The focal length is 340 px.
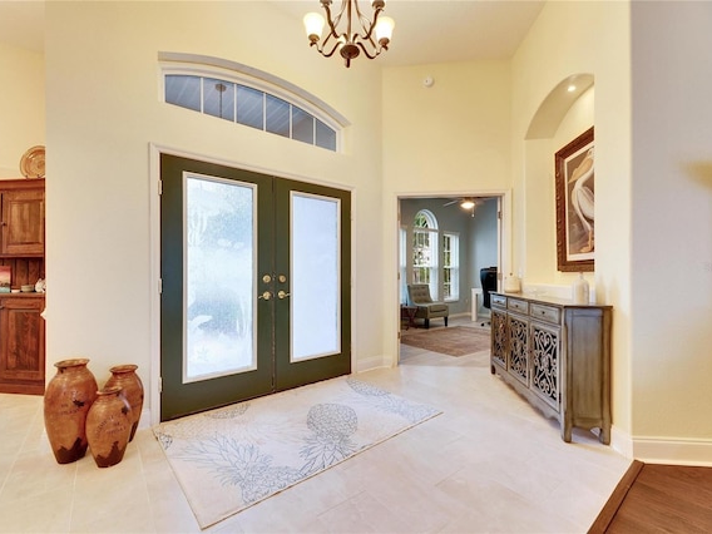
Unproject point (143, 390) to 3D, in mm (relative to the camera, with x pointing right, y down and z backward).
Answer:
(-1569, 909, -2426)

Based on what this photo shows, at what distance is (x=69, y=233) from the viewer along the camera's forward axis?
231 centimetres

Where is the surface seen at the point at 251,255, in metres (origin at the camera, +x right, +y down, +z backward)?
(-0.99, -0.11, -3.13)

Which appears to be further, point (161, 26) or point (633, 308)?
point (161, 26)

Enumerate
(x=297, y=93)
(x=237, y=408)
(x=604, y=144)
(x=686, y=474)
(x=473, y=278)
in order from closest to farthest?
1. (x=686, y=474)
2. (x=604, y=144)
3. (x=237, y=408)
4. (x=297, y=93)
5. (x=473, y=278)

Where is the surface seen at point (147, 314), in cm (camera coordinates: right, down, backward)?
(-162, 36, -256)

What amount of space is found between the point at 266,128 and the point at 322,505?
10.4 feet

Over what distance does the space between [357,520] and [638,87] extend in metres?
3.03

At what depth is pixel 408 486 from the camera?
184 centimetres

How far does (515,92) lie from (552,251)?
1955mm

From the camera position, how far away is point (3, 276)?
3413 mm

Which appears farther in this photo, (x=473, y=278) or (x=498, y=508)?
(x=473, y=278)

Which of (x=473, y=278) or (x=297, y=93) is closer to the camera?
(x=297, y=93)

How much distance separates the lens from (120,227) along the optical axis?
8.09 feet

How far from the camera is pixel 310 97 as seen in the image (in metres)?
3.64

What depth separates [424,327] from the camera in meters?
7.17

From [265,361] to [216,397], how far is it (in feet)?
1.70

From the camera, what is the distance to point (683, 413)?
7.15 ft

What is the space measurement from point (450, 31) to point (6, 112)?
16.7 ft

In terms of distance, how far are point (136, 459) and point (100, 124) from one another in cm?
232

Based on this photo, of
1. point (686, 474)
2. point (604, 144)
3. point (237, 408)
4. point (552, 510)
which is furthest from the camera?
point (237, 408)

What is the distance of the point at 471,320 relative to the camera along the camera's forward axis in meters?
8.25

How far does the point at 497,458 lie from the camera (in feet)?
7.04
